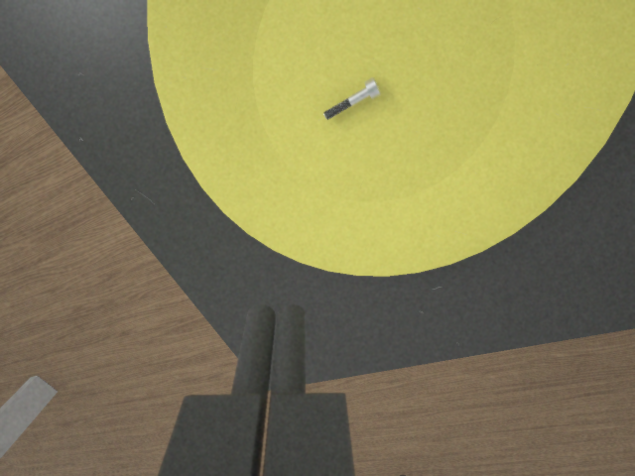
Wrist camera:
- the plate at (402, 154) camera depth: 21.6 cm
- the bolt at (354, 98) distance from viewpoint: 19.3 cm
- greater camera distance (the point at (454, 399), the point at (443, 293)): the point at (454, 399)
- true distance the point at (62, 293) to the point at (109, 87): 164.7 cm
- farther from viewpoint the point at (109, 87) vs the point at (45, 259): the point at (45, 259)
- distant one of the point at (157, 196), the point at (62, 293): the point at (62, 293)
- the point at (313, 256) observed depth: 25.0 cm
